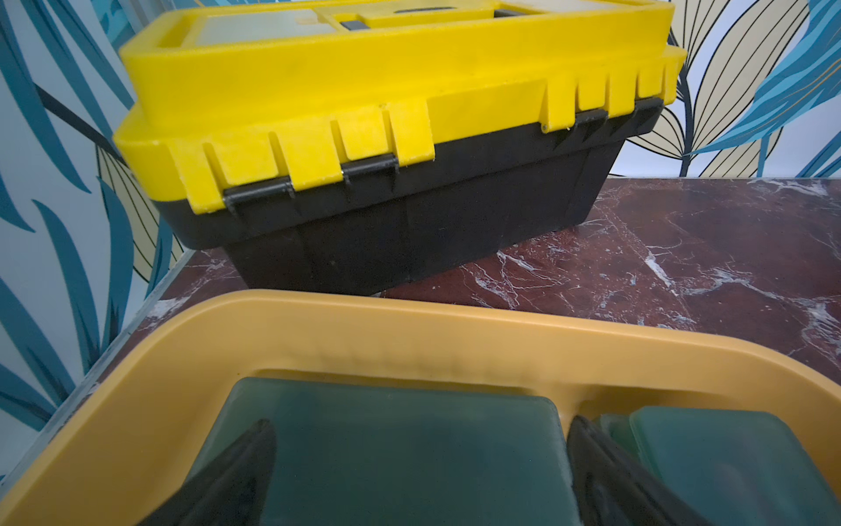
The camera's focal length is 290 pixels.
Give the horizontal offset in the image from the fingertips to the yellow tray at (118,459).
14.3 cm to the left

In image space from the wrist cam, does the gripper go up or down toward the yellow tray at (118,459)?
down

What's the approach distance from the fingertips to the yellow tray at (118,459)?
2.3 cm

